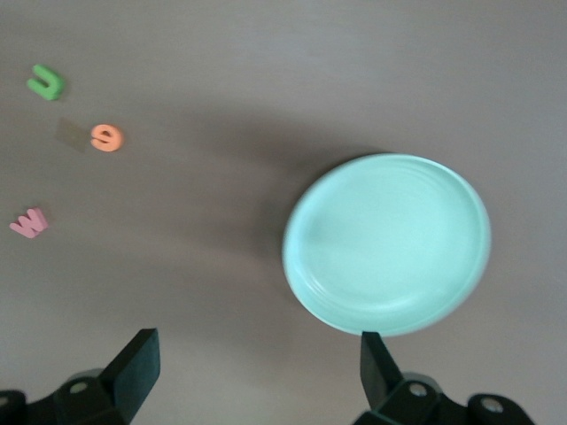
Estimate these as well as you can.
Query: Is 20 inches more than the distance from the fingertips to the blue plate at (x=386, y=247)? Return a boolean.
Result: true
